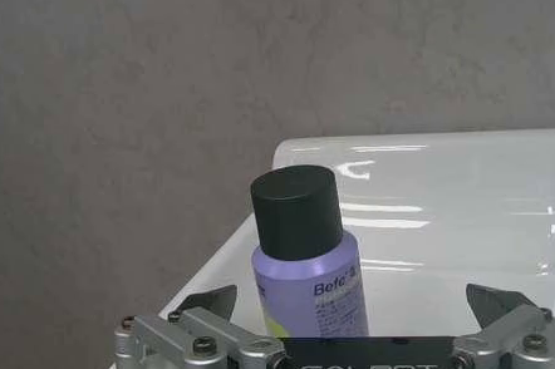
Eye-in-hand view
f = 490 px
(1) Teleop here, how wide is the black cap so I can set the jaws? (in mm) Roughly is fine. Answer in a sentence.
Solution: I'd put it at 30 millimeters.
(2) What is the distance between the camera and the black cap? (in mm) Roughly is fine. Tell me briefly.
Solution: 171 millimeters from the camera.
